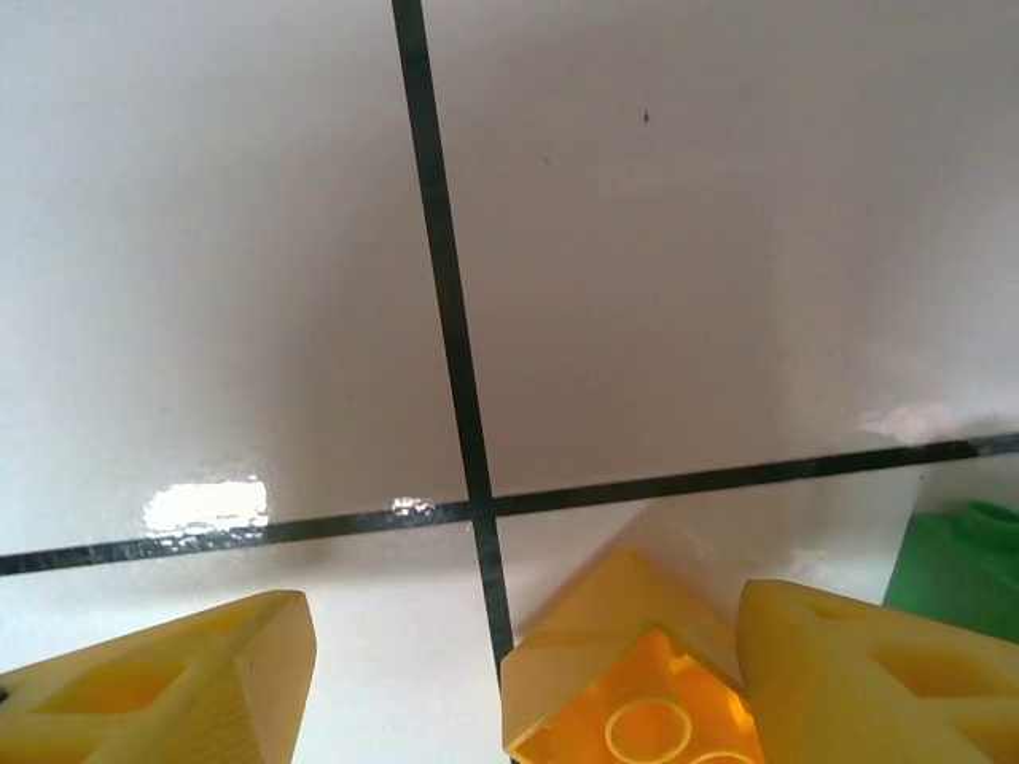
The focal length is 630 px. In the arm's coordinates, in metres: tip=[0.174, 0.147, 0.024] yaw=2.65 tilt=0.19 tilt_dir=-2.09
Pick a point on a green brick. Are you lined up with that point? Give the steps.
Green brick: at (960, 565)
Going straight down, the gripper lands at: (521, 557)
Offset right in the image ≈ 0.069 m
Offset up in the image ≈ 0.002 m
Image right, in the arm's axes = (cos(yaw), sin(yaw)) = (cos(2.65), sin(2.65)) = (-0.882, 0.472)
Image up, in the arm's axes = (-sin(yaw), cos(yaw)) = (-0.472, -0.882)
Move = offset right × image right + offset up × image up = 0.069 × (-0.882, 0.472) + 0.002 × (-0.472, -0.882) = (-0.062, 0.031) m
Target = tip + move = (0.174, 0.147) + (-0.062, 0.031) = (0.112, 0.178) m
Length of the move = √((-0.062)² + 0.031²) = 0.069 m
Lined up (within 0.02 m)? 0.069 ≥ 0.02, so no
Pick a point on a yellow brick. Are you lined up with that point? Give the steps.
Yellow brick: at (631, 709)
Going straight down, the gripper lands at: (521, 557)
Offset right in the image ≈ 0.016 m
Offset up in the image ≈ -0.013 m
Image right, in the arm's axes = (cos(yaw), sin(yaw)) = (cos(2.65), sin(2.65)) = (-0.882, 0.472)
Image up, in the arm's axes = (-sin(yaw), cos(yaw)) = (-0.472, -0.882)
Move = offset right × image right + offset up × image up = 0.016 × (-0.882, 0.472) + (-0.013) × (-0.472, -0.882) = (-0.008, 0.019) m
Target = tip + move = (0.174, 0.147) + (-0.008, 0.019) = (0.166, 0.166) m
Length of the move = √((-0.008)² + 0.019²) = 0.021 m
Lined up (within 0.02 m)? 0.021 ≥ 0.02, so no
